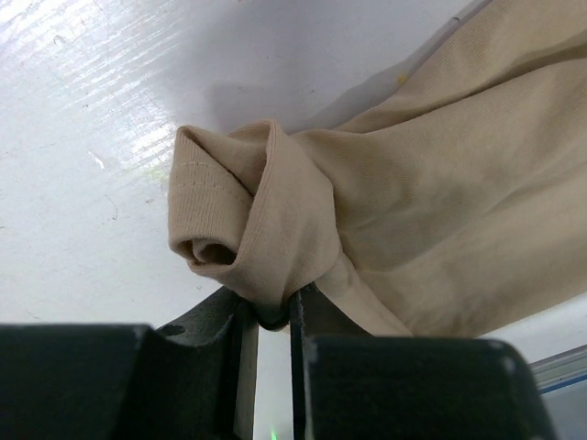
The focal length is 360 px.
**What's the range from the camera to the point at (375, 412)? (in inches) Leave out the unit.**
1

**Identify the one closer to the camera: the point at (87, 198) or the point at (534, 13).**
point at (534, 13)

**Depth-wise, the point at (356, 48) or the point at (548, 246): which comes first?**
point at (356, 48)

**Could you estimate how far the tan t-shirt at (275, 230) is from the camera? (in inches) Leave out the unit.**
4

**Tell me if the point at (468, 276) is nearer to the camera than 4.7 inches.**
no

